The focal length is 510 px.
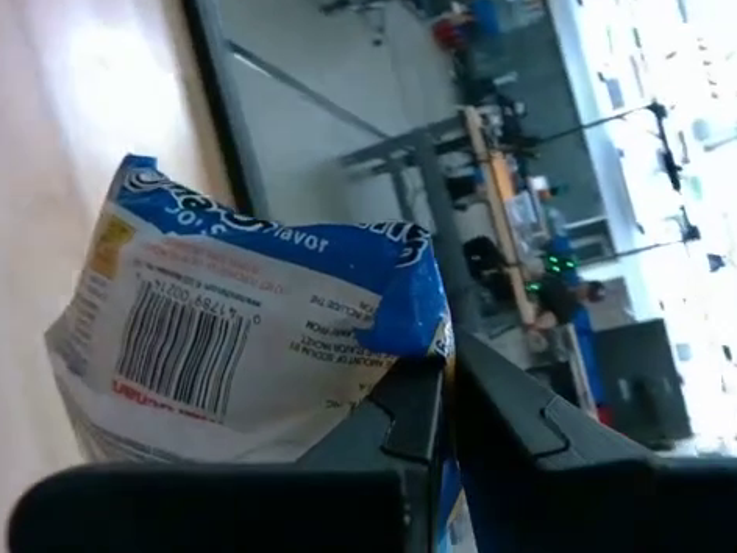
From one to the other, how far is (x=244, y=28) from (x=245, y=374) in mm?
2575

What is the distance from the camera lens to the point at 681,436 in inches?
105.00

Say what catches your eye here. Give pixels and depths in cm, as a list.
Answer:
- blue-and-white snack packet (247,347): 10.1 cm

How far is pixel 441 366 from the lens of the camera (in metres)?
0.09

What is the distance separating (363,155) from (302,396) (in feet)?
10.28

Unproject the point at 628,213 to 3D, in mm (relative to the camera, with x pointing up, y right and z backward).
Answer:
(453, 1859, -3490)

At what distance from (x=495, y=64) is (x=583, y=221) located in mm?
1450

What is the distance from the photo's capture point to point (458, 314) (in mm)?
2722

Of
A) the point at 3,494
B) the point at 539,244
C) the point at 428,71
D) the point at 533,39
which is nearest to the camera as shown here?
the point at 3,494

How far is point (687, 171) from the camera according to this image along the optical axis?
3334mm

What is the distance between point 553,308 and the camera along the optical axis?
294.8 centimetres

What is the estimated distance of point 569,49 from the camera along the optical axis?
3.67m

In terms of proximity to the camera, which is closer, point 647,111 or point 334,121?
point 334,121

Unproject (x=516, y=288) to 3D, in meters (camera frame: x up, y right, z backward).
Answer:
(-0.062, 0.797, -2.691)

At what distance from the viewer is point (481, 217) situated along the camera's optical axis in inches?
132.16

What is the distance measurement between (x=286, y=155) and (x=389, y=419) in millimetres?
2468

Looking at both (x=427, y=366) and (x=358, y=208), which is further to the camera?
(x=358, y=208)

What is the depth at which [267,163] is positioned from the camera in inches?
88.44
